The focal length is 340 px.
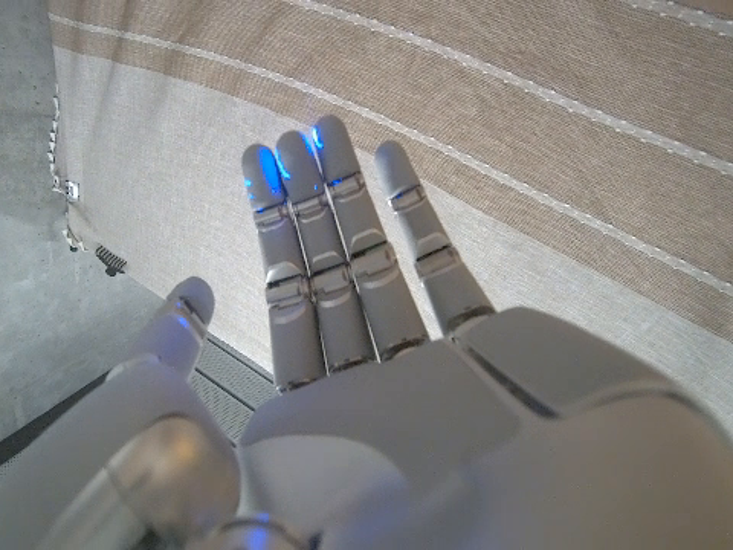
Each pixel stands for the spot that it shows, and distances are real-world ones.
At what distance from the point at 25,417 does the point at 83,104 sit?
1.056 m

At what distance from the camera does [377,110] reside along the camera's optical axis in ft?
1.894

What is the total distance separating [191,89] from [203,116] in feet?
0.179

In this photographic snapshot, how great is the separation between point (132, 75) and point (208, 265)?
1.377 ft

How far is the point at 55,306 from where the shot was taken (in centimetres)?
100.5

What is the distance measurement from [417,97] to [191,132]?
48.1cm

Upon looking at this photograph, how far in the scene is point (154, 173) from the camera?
30.06 inches

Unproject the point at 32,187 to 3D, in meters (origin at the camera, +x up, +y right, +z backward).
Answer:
(0.223, -0.916, -0.810)

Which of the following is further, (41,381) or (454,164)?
(41,381)

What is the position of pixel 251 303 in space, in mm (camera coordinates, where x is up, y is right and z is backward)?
(-64, -284, -791)

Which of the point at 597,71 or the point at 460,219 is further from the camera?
the point at 460,219

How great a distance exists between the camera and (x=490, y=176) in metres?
0.561

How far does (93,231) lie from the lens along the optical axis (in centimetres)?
90.0

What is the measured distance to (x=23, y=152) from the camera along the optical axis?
76.2cm

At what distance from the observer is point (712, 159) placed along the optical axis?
48.7cm

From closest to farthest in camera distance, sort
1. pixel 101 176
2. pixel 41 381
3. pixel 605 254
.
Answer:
1. pixel 605 254
2. pixel 101 176
3. pixel 41 381

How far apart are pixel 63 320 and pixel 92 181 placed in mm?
548

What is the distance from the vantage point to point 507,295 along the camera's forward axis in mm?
609

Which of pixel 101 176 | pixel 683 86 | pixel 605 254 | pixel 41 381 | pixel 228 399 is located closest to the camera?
pixel 683 86

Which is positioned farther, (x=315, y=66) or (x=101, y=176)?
(x=101, y=176)

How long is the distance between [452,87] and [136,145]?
716mm

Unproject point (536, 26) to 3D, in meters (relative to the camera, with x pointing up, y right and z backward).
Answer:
(0.298, 0.216, -0.491)

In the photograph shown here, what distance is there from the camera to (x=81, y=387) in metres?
1.250
